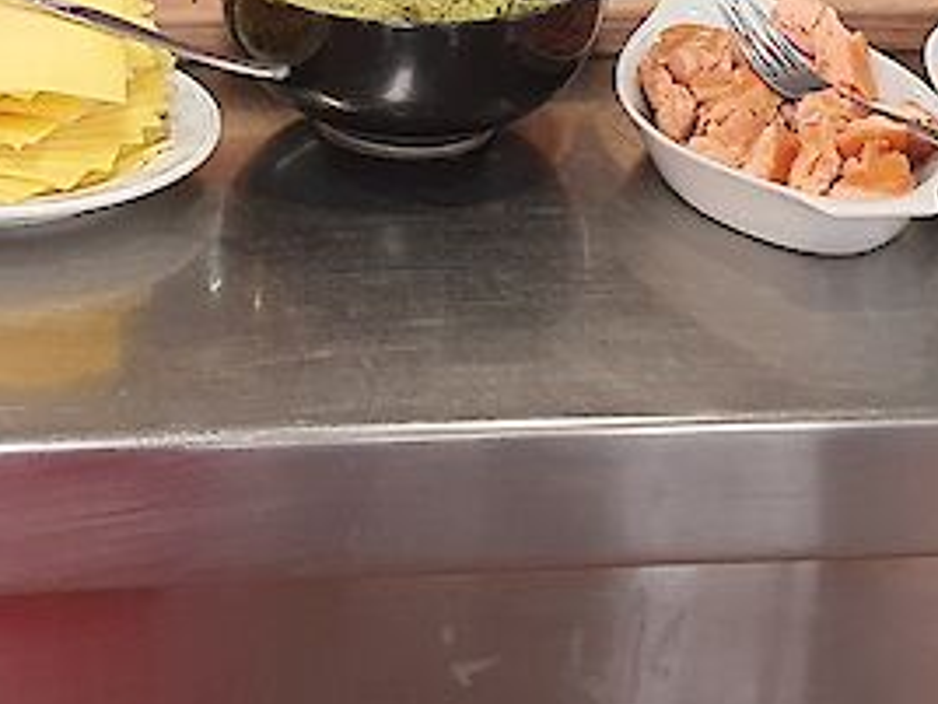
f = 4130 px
**Based on this photo, what's the distance between the serving fork at [813, 82] and the black ceramic bowl at [418, 57] (m)? Answer in JSON.**
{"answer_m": 0.18}

**How much distance separates the camera from the serving fork at [813, 82] (m)? Answer in JSON.**
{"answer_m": 1.80}

